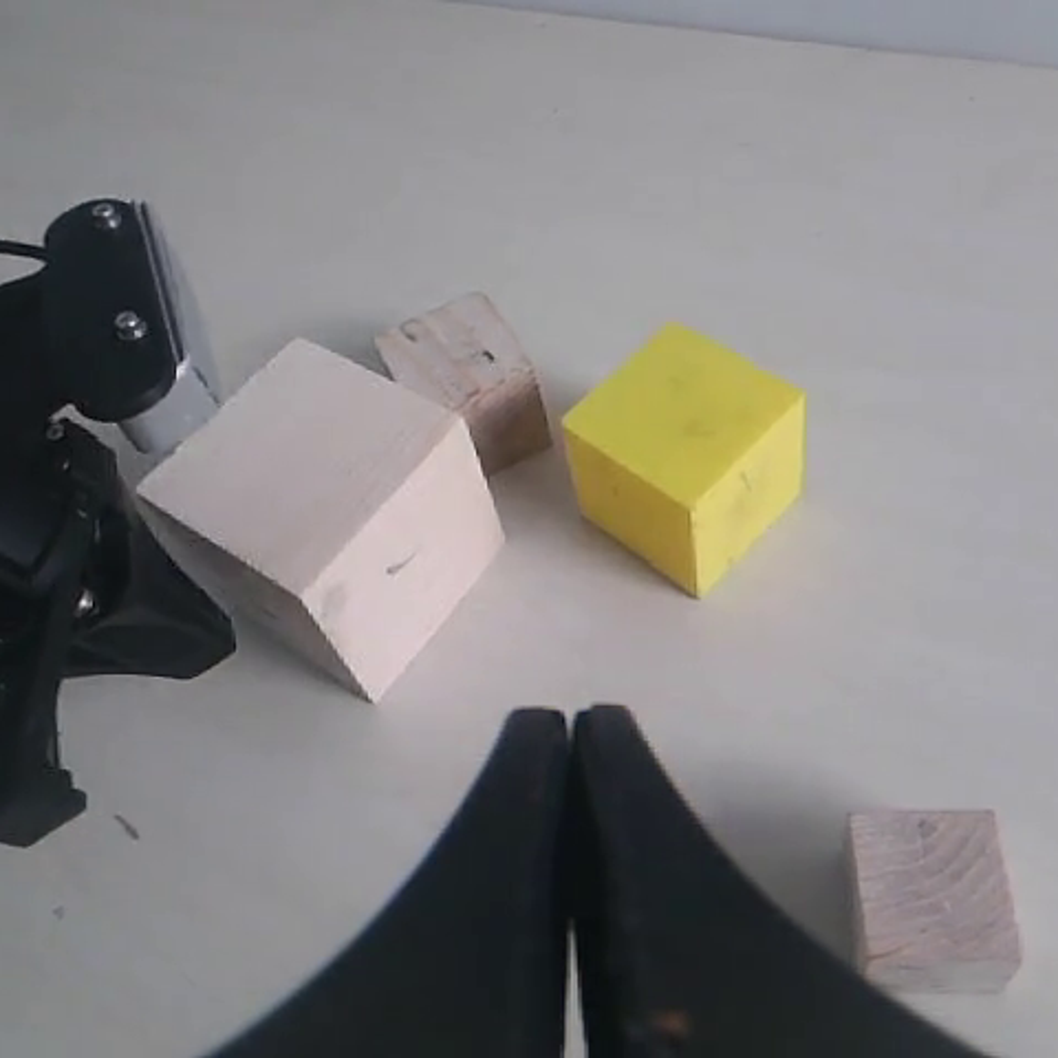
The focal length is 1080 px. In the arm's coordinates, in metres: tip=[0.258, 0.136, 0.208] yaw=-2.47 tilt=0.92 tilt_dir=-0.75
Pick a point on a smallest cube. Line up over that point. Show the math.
Smallest cube: pixel (935, 913)
Going straight down, the gripper lands at: (694, 1022)
Error right in the image: about 0.065 m
Error up in the image: about 0.021 m
Image right, in the arm's axes = (cos(yaw), sin(yaw)) = (cos(-2.47), sin(-2.47)) = (-0.783, -0.622)
Image up, in the arm's axes = (-sin(yaw), cos(yaw)) = (0.622, -0.783)
Move = error right * image right + error up * image up = 0.065 * (-0.783, -0.622) + 0.021 * (0.622, -0.783) = (-0.038, -0.057) m
New position = tip + move = (0.258, 0.136) + (-0.038, -0.057) = (0.220, 0.079) m
Length of the move = sqrt((-0.038)^2 + (-0.057)^2) = 0.069 m
Already lined up (within 0.02 m)? 0.069 >= 0.02, so no
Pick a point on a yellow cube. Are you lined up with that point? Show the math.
Yellow cube: pixel (684, 446)
Going straight down, the gripper lands at: (694, 1022)
Error right in the image: about 0.010 m
Error up in the image: about 0.166 m
Image right, in the arm's axes = (cos(yaw), sin(yaw)) = (cos(-2.47), sin(-2.47)) = (-0.783, -0.622)
Image up, in the arm's axes = (-sin(yaw), cos(yaw)) = (0.622, -0.783)
Move = error right * image right + error up * image up = 0.010 * (-0.783, -0.622) + 0.166 * (0.622, -0.783) = (0.095, -0.136) m
New position = tip + move = (0.258, 0.136) + (0.095, -0.136) = (0.353, 0.000) m
Length of the move = sqrt(0.095^2 + (-0.136)^2) = 0.166 m
Lined up (within 0.02 m)? 0.166 >= 0.02, so no
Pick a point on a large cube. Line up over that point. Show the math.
Large cube: pixel (331, 508)
Going straight down, the gripper lands at: (694, 1022)
Error right in the image: about -0.102 m
Error up in the image: about 0.141 m
Image right, in the arm's axes = (cos(yaw), sin(yaw)) = (cos(-2.47), sin(-2.47)) = (-0.783, -0.622)
Image up, in the arm's axes = (-sin(yaw), cos(yaw)) = (0.622, -0.783)
Move = error right * image right + error up * image up = -0.102 * (-0.783, -0.622) + 0.141 * (0.622, -0.783) = (0.168, -0.047) m
New position = tip + move = (0.258, 0.136) + (0.168, -0.047) = (0.426, 0.089) m
Length of the move = sqrt(0.168^2 + (-0.047)^2) = 0.174 m
Already lined up (within 0.02 m)? 0.174 >= 0.02, so no
